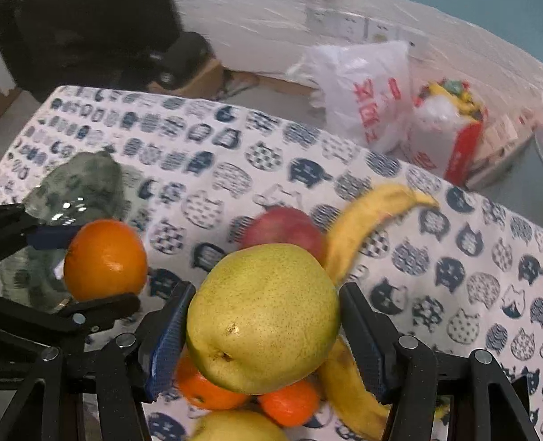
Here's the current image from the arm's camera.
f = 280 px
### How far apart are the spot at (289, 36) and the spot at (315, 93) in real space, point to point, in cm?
Looks like 21.4 cm.

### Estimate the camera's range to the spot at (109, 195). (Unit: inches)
It's 13.5 in away.

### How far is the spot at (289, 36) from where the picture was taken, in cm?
70.8 cm or so.

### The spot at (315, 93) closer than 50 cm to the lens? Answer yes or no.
No.

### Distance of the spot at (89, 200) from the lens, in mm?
The spot at (89, 200) sits about 345 mm away.

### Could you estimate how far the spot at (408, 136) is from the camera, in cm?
That's 62.0 cm.

